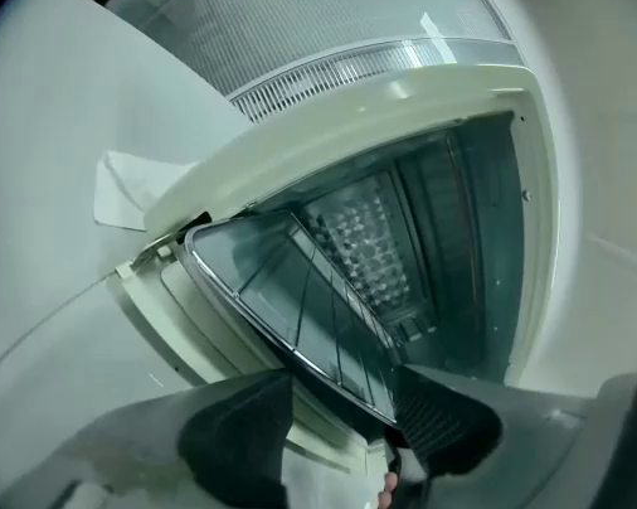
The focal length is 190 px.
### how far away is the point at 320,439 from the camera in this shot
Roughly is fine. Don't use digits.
thirteen centimetres

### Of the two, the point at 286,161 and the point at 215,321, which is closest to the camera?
the point at 286,161

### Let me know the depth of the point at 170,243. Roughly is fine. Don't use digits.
nine centimetres

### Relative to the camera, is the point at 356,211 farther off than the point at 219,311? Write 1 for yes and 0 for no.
1

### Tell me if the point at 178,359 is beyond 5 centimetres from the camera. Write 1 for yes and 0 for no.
1

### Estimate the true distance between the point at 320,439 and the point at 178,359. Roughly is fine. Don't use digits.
fourteen centimetres

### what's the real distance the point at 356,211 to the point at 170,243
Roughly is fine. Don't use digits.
twenty-eight centimetres

